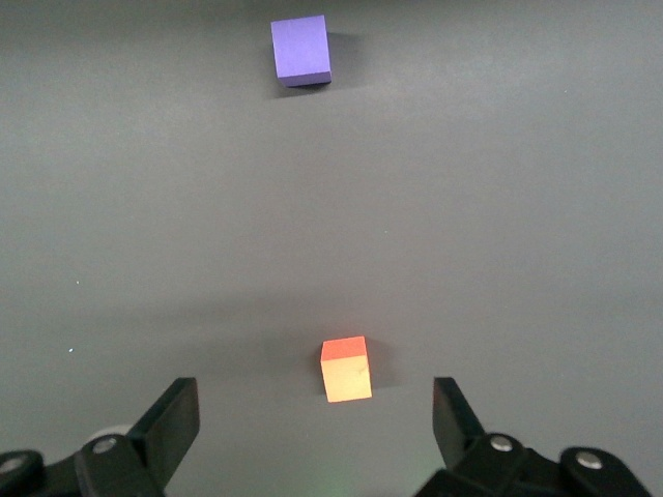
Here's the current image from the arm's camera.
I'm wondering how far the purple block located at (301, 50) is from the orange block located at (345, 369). approx. 0.402 m
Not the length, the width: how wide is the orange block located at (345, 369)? approx. 0.066 m
